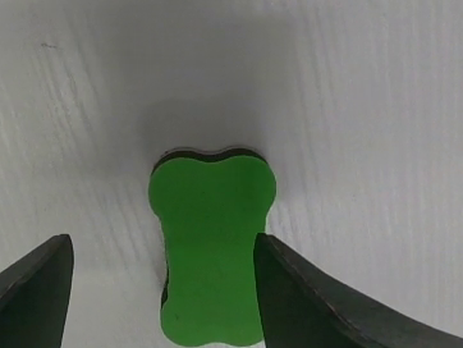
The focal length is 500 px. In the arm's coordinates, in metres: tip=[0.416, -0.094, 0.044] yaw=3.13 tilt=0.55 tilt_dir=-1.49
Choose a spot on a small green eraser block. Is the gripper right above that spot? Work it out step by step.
Small green eraser block: at (210, 200)
Spot straight below the gripper: (165, 219)
Offset right in the image ≈ 0.015 m
Offset up in the image ≈ 0.007 m
Image right, in the arm's axes = (cos(yaw), sin(yaw)) = (cos(3.13), sin(3.13)) = (-1.000, 0.012)
Image up, in the arm's axes = (-sin(yaw), cos(yaw)) = (-0.012, -1.000)
Move = offset right * image right + offset up * image up = 0.015 * (-1.000, 0.012) + 0.007 * (-0.012, -1.000) = (-0.015, -0.007) m
Goal = tip + move = (0.416, -0.094) + (-0.015, -0.007) = (0.401, -0.101) m
Length of the move = sqrt((-0.015)^2 + (-0.007)^2) = 0.017 m
Lined up (within 0.02 m)? 0.017 < 0.02, so yes
